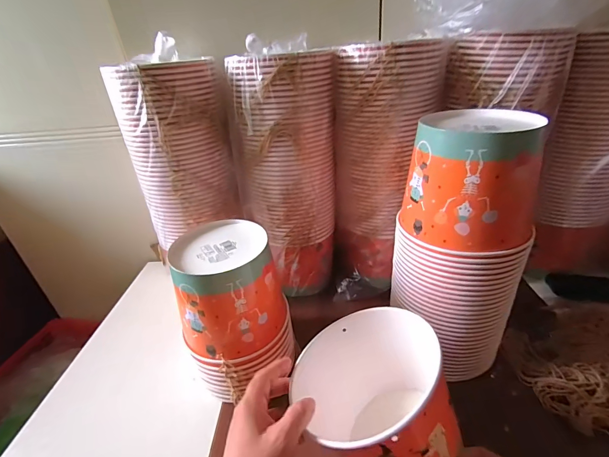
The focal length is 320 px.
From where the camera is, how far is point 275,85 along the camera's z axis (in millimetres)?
459

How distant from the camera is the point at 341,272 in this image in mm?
669

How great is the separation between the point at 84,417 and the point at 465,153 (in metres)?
0.628

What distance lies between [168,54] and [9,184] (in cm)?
71.6

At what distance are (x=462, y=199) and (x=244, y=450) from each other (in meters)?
0.322

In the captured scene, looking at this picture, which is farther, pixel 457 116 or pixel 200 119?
pixel 200 119

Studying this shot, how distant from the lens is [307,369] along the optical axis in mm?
416

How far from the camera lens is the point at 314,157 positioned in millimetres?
524

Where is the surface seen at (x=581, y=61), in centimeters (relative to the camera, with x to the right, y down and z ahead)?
(40.3, -24.2, 47.0)

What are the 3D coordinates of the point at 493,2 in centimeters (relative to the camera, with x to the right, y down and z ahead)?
(23.2, -27.8, 39.7)

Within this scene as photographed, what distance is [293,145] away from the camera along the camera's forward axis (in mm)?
499

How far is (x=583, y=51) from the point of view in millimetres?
464

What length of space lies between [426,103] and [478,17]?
4.68 inches

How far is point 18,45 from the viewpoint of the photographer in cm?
88.5

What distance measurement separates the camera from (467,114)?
413 millimetres

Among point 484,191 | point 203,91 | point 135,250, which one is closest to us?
point 484,191

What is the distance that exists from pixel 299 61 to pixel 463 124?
23.4 cm

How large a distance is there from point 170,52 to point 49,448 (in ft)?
1.979

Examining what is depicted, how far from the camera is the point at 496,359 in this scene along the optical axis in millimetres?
498

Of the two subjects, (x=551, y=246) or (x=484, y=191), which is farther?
(x=551, y=246)

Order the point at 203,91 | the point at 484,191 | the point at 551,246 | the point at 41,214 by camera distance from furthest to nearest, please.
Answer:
the point at 41,214
the point at 551,246
the point at 203,91
the point at 484,191

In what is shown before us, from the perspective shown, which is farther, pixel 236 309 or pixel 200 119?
pixel 200 119

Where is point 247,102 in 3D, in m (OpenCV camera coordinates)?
(-0.084, -0.187, 0.479)
